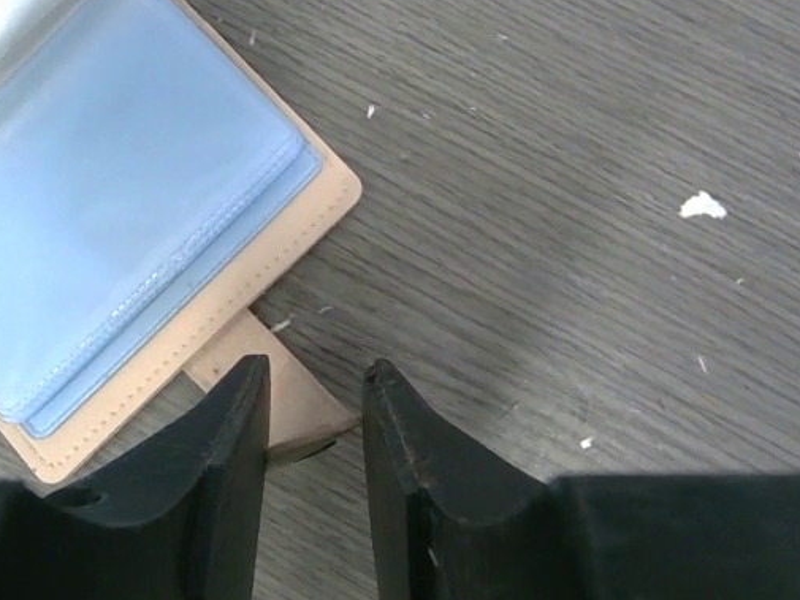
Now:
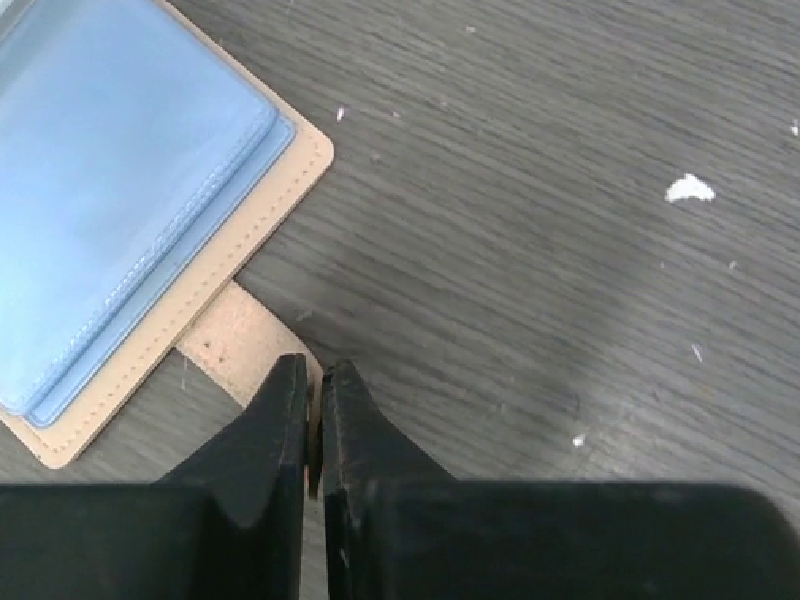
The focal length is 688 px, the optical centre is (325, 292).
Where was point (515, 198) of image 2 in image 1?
[538, 205]
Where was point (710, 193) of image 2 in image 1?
[722, 212]
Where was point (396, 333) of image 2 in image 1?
[416, 331]
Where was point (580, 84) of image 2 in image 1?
[605, 99]
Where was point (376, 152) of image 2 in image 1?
[404, 151]
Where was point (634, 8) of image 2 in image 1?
[660, 29]
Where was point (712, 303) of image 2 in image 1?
[718, 316]
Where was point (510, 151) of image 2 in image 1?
[535, 159]
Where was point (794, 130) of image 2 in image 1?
out of view
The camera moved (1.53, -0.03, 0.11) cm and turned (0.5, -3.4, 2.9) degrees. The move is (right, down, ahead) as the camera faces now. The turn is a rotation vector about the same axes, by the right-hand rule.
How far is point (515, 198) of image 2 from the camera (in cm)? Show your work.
Match in image 1: (538, 205)
Lens distortion: small
Without the rotation = (538, 205) rotated by (-0.5, 3.4, -2.9) degrees = (579, 197)
Shift in x = 579 − 515 = 64 px
Pixels from centre = 579 − 325 = 254 px
Depth = (focal length × move right − pixels from centre × move ahead) / shift = (688 × 1.53 − 254 × 0.11) / 64 = (1052.64 − 27.94) / 64 = 1024.7 / 64 = 16.0 cm
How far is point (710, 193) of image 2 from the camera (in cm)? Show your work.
Match in image 1: (722, 212)
Lens distortion: small
Without the rotation = (722, 212) rotated by (-0.5, 3.4, -2.9) degrees = (773, 193)
Shift in x = 773 − 710 = 63 px
Pixels from centre = 773 − 325 = 448 px
Depth = (focal length × move right − pixels from centre × move ahead) / shift = (688 × 1.53 − 448 × 0.11) / 63 = (1052.64 − 49.28) / 63 = 1003.36 / 63 = 15.9 cm
